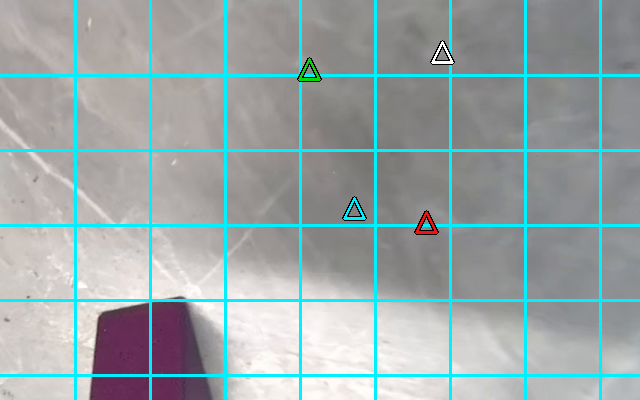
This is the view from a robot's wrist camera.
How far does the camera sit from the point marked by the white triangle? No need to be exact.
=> 14 centimetres, roughly.
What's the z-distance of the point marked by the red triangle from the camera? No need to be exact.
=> Somewhere near 14 centimetres.
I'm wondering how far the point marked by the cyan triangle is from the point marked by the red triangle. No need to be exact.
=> It comes to 2 centimetres.
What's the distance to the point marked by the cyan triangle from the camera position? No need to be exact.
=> It's about 14 centimetres away.
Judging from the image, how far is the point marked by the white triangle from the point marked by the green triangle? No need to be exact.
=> It comes to 3 centimetres.
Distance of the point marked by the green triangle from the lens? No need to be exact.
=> 14 centimetres or so.
